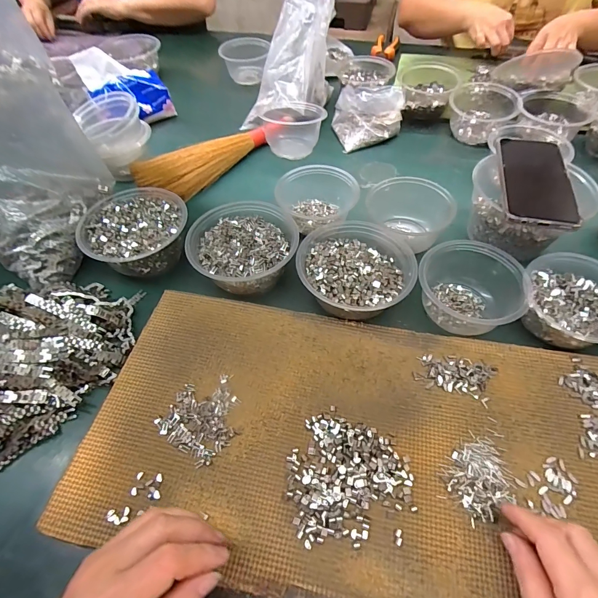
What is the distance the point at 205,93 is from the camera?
0.867 meters

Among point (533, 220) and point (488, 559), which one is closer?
point (488, 559)

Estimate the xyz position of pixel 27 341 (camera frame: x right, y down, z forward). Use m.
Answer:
(-0.275, 0.043, 0.359)

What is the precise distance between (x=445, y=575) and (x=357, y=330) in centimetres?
23.0

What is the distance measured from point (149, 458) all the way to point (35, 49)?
0.685m

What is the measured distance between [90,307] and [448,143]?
634 millimetres

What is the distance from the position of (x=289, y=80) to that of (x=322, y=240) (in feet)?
1.291

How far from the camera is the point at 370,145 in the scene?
2.096 ft

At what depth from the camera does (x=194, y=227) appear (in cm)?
44.5

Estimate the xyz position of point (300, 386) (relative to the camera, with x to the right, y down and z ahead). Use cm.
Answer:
(0.2, 9.2, 37.4)

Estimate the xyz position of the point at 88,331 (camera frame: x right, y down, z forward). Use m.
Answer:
(-0.239, 0.037, 0.402)

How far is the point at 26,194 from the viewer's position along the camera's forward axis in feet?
1.525

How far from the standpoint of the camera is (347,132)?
64.7cm

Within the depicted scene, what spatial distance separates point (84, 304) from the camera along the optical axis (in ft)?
1.360

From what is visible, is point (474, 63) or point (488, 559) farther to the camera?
point (474, 63)

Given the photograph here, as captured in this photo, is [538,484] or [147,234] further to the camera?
[147,234]

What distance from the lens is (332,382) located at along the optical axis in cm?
37.6

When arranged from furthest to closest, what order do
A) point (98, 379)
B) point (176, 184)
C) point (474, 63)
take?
1. point (474, 63)
2. point (176, 184)
3. point (98, 379)

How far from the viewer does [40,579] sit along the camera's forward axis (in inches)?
11.15

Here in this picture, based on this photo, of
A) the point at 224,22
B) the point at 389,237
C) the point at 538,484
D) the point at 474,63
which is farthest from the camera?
the point at 224,22

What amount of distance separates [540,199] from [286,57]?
1.713ft

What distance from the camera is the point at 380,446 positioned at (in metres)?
0.333

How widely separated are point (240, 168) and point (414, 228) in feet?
1.039
